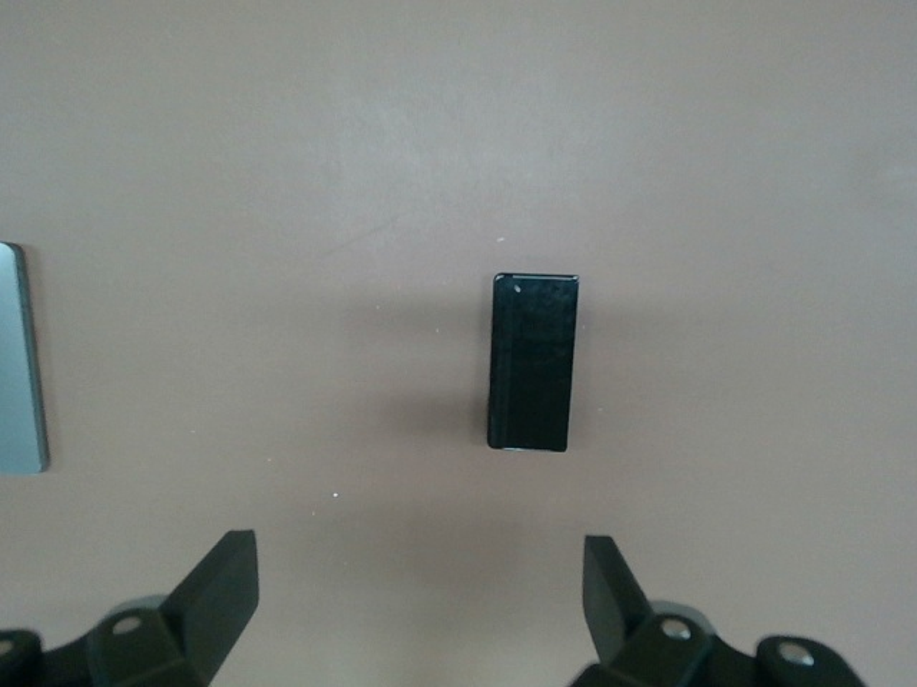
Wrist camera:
[request] What's the straight-line gap from fingertip to the phone near (533,335)?
[reply] I estimate 328 millimetres.
